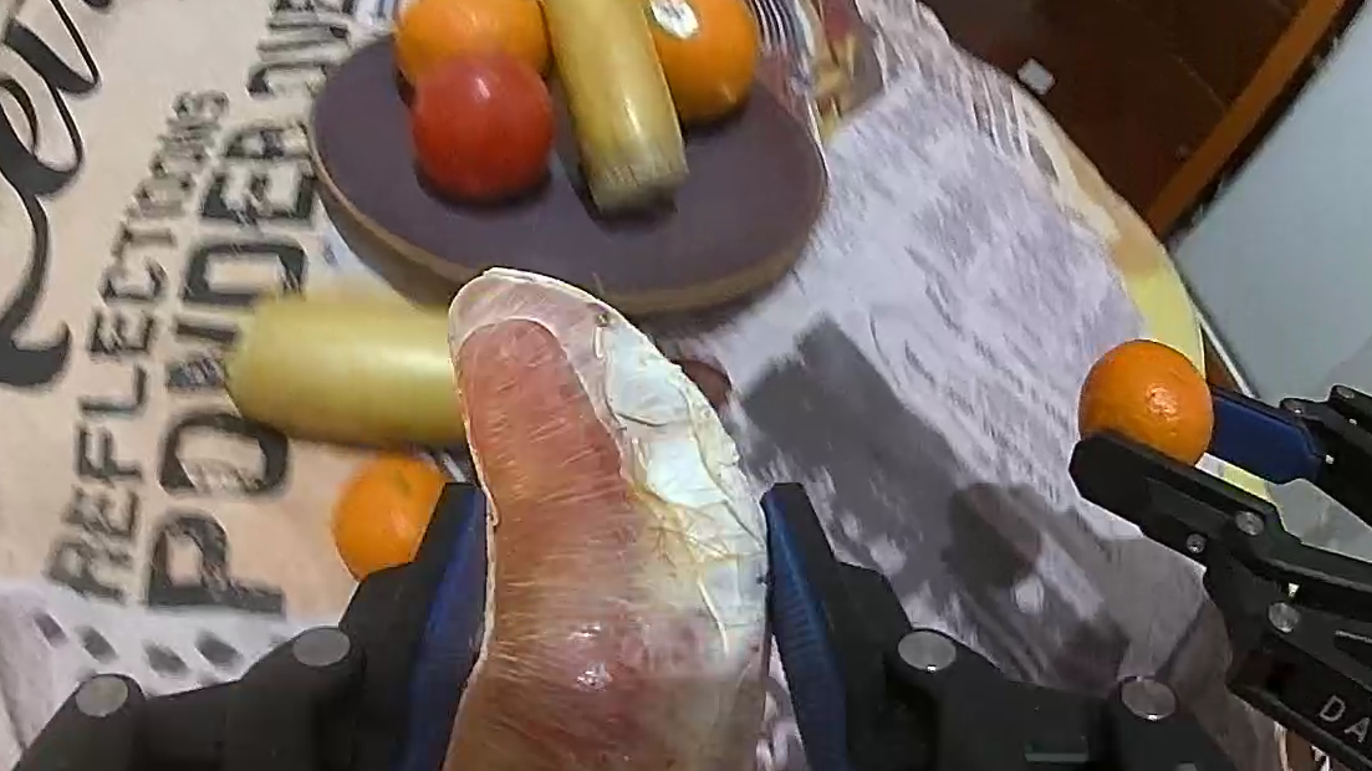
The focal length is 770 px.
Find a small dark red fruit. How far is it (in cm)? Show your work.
Pixel: (478, 111)
Edge pixels: (482, 55), (482, 202)
Span in pixels = 202 - 55 = 147 px
Actual span: about 4.8 cm
Distance = focal length * actual span / span in pixels = 770 * 4.8 / 147 = 25.1 cm
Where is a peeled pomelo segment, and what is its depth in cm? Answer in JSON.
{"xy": [610, 716], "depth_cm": 9.2}
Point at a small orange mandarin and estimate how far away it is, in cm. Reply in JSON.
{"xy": [1141, 391], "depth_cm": 14.8}
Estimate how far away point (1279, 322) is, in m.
0.95
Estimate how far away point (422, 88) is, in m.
0.23
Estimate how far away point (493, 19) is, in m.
0.26
